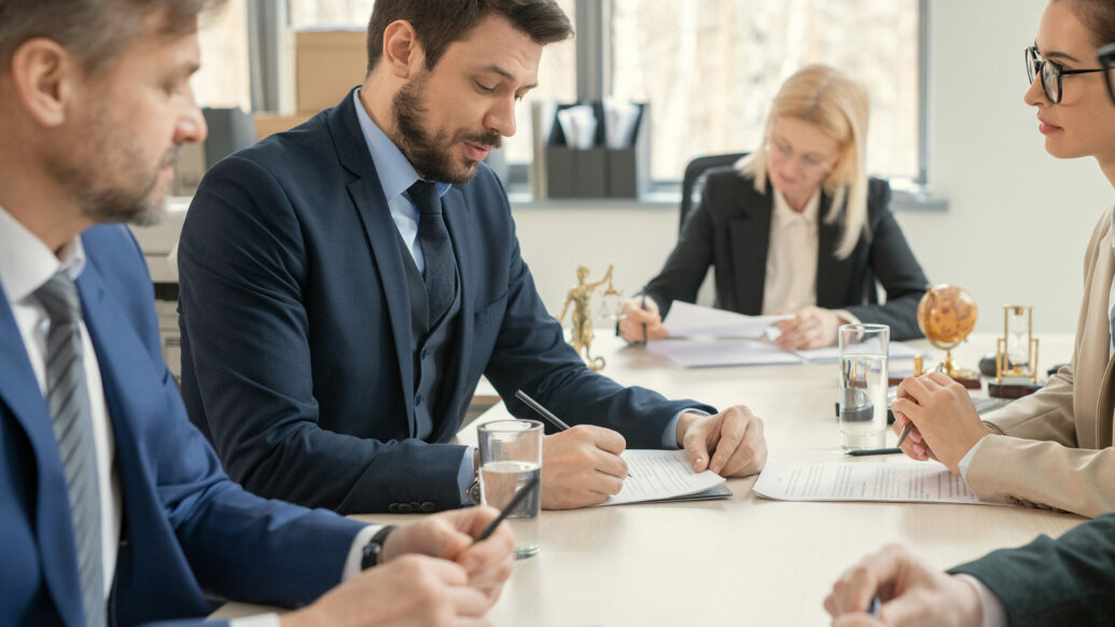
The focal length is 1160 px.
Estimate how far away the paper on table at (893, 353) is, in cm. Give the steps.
Opposite edges: (795, 355), (920, 350)
True span ≈ 30.3 cm
Span in pixels = √((920 − 795)² + (355 − 350)²) = 125 px
Distance = focal length × true span / span in pixels = 1160 × 30.3 / 125 = 281.2 cm
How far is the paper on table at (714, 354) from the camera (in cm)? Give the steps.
Opposite edges: (652, 354), (793, 354)
True span ≈ 34.4 cm
Span in pixels = 793 − 652 = 141 px
Distance = focal length × true span / span in pixels = 1160 × 34.4 / 141 = 283.0 cm
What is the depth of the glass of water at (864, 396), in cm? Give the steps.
Opposite edges: (864, 324), (864, 450)
True span ≈ 20.5 cm
Span in pixels = 450 − 324 = 126 px
Distance = focal length × true span / span in pixels = 1160 × 20.5 / 126 = 188.7 cm
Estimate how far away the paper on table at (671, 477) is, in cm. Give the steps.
Opposite edges: (605, 501), (725, 489)
True span ≈ 17.5 cm
Span in pixels = √((725 − 605)² + (501 − 489)²) = 121 px
Distance = focal length × true span / span in pixels = 1160 × 17.5 / 121 = 167.8 cm
